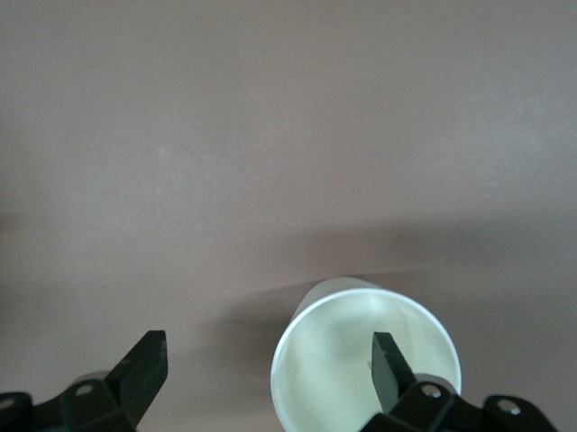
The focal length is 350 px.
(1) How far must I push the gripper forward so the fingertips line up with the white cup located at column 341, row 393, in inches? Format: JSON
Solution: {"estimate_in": 1.2}
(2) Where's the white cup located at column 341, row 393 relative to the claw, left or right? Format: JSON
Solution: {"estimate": "right"}
